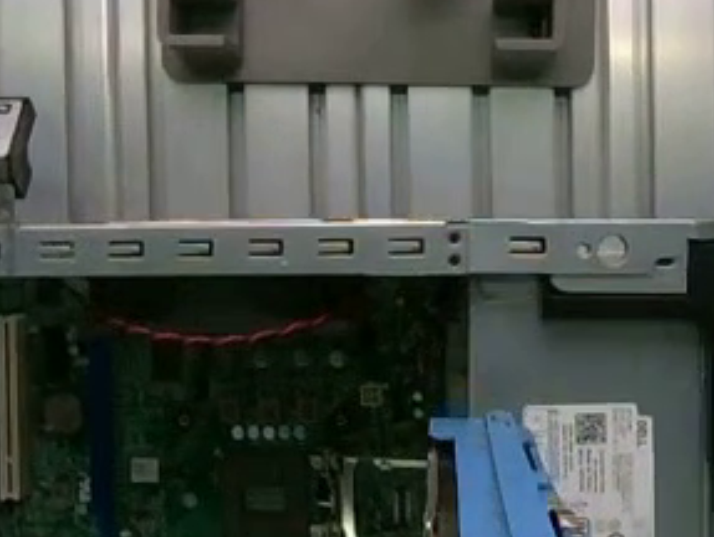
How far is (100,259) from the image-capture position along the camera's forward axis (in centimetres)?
31.8

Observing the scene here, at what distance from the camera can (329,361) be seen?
1.533 feet

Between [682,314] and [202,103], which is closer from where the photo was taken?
[682,314]

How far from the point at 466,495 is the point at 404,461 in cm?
27.4

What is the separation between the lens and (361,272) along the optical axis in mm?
309

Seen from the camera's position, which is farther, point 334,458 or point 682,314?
point 334,458

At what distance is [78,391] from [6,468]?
47 mm

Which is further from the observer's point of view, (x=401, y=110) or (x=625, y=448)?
(x=401, y=110)

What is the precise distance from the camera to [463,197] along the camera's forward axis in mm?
479

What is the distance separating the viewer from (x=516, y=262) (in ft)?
1.000

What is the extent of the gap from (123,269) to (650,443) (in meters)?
0.179

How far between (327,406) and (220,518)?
75 millimetres

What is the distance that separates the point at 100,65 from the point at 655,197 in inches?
11.01

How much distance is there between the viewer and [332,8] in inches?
18.74

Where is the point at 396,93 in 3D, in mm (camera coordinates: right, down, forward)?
(20, -86, 483)

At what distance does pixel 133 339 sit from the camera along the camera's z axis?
478mm

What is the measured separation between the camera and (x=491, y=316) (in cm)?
32.1

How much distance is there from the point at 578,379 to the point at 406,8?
0.229m

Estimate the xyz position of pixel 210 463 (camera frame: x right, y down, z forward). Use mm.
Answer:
(-69, 93, 475)

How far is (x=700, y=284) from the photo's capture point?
30.3 cm

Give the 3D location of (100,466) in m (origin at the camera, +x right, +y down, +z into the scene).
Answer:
(-0.120, 0.094, 0.478)
